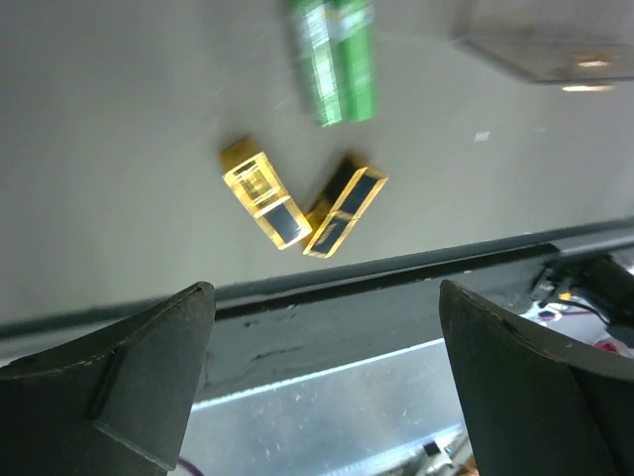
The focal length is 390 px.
range to the spot at pixel column 395, row 349 (inches): 18
estimated depth of the spot at pixel column 84, row 55 (inches): 7
sensor-to-spot at pixel column 579, row 51 distance (inches): 11
deeper object, the spot at pixel column 456, row 271 vs the spot at pixel column 499, row 45: spot at pixel column 456, row 271
the spot at pixel column 139, row 334 depth from viewpoint (inches): 4
sensor-to-spot at pixel column 574, row 83 distance (inches): 8
3D dist the spot at pixel column 579, row 51 to the spot at pixel column 456, row 271 (inches): 9
